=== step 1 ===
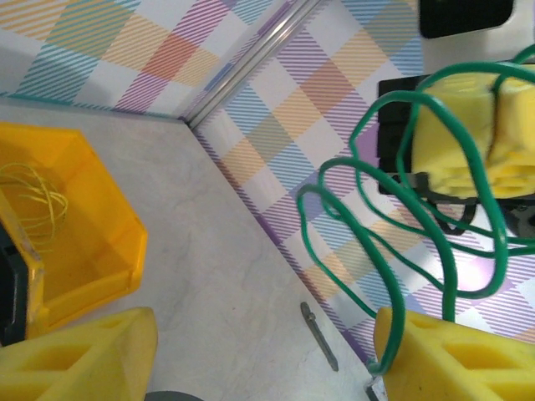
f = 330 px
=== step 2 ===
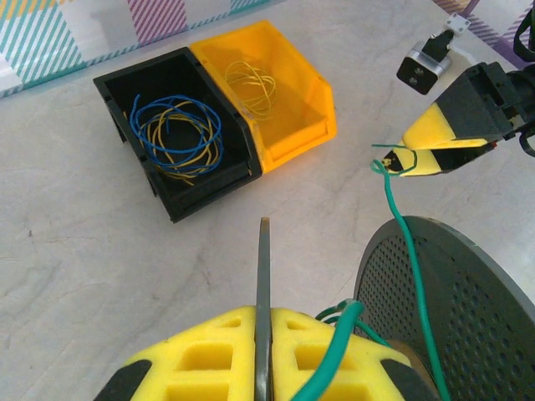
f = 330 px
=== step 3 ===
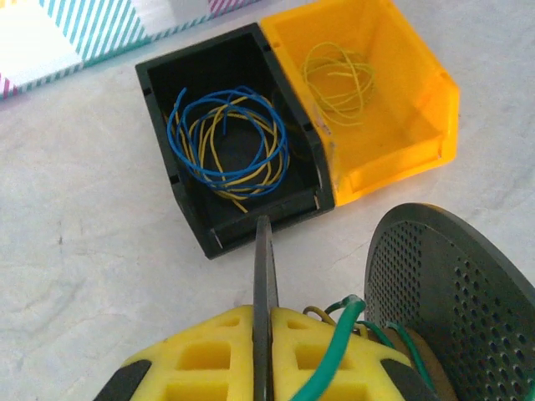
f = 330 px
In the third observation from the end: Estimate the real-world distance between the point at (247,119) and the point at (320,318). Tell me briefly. It's about 48.8 centimetres.
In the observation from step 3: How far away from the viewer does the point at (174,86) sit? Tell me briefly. I'd say 31.5 centimetres.
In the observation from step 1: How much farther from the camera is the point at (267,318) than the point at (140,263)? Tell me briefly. Something like 20.7 centimetres.
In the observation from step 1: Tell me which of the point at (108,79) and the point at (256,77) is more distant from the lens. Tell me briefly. It's the point at (256,77).
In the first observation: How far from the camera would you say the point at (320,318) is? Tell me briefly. 69.1 centimetres from the camera.
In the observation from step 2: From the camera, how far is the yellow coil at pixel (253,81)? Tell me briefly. The depth is 46.5 centimetres.
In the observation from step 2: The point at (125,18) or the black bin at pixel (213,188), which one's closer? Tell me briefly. The black bin at pixel (213,188) is nearer the lens.
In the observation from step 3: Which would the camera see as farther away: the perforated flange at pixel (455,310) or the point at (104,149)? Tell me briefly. The farther one is the point at (104,149).
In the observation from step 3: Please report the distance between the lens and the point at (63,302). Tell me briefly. Looks like 30.4 centimetres.
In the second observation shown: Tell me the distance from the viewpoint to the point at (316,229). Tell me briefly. Approximately 40.5 centimetres.
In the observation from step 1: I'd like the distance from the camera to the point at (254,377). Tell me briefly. The point at (254,377) sits about 43.9 centimetres away.
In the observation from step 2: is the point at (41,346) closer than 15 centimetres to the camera no
